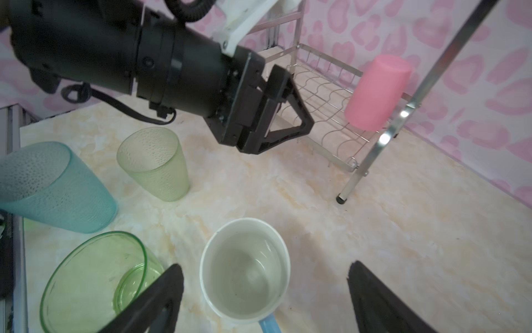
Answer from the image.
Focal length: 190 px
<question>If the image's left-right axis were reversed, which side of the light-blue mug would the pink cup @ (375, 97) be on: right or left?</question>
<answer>Left</answer>
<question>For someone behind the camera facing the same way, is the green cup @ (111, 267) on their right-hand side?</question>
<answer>No</answer>
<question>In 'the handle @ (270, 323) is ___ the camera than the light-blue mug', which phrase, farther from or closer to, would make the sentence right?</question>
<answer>Closer to</answer>
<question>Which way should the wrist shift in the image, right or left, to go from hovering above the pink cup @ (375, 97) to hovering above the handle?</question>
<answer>Left</answer>
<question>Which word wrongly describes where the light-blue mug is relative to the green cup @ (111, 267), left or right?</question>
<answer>Left</answer>
